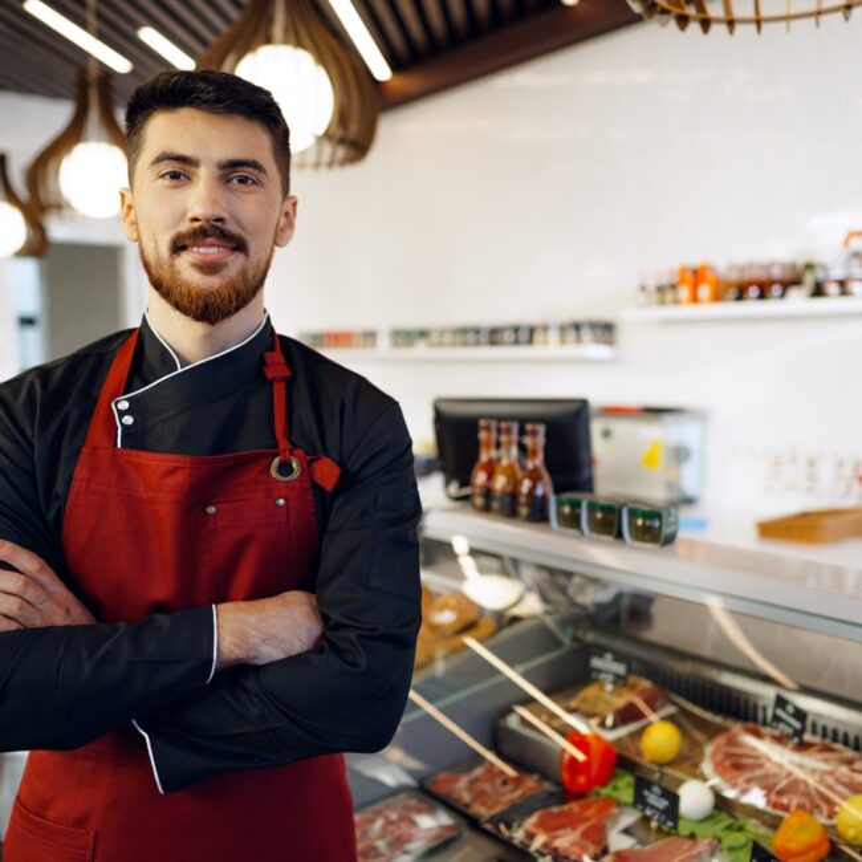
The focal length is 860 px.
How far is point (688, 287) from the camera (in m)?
3.933
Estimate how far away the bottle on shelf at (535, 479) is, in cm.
233.0
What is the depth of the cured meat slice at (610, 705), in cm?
213.1
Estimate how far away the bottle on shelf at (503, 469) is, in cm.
237.7
